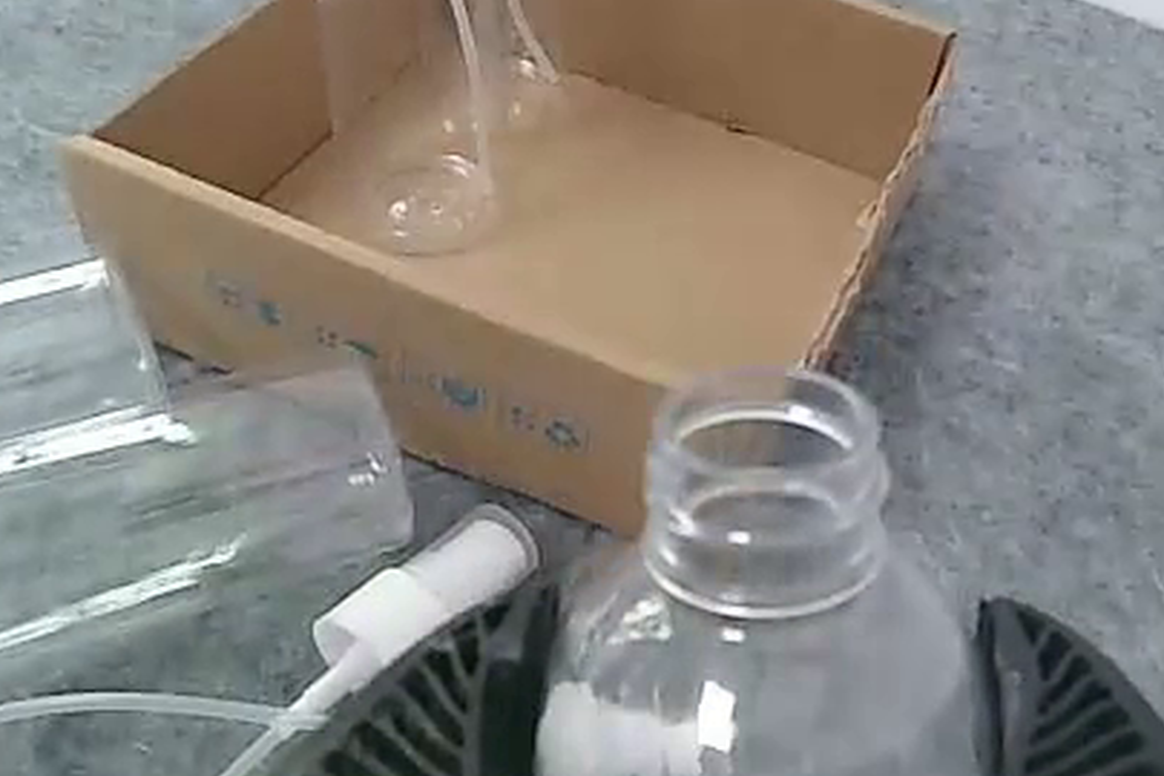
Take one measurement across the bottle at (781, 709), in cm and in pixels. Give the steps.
Real size ≈ 3.8 cm
Endpoints: (544, 709), (972, 709)
Size in the image = 972 - 544 = 428 px
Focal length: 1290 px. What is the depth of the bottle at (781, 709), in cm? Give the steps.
Depth = focal length * real size / size in the image = 1290 * 3.8 / 428 = 11.5 cm
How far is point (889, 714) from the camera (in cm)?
11.1
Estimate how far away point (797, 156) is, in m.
0.38
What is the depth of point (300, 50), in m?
0.33
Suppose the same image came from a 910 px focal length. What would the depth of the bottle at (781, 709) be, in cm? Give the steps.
Depth = focal length * real size / size in the image = 910 * 3.8 / 428 = 8.1 cm
